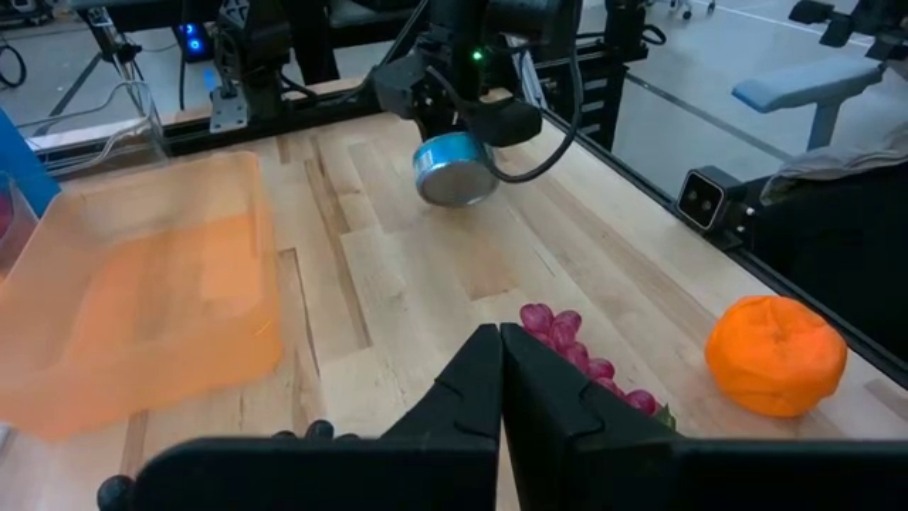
How far is the orange tray at x=139, y=288 beyond where the jaws currently end, along the gripper axis?
A. 5.4 inches
B. 24.5 inches
C. 2.5 inches
D. 11.5 inches
Answer: D
Am I to the right of the orange tray at x=139, y=288, meaning I should slide left?
A. Yes
B. No
Answer: A
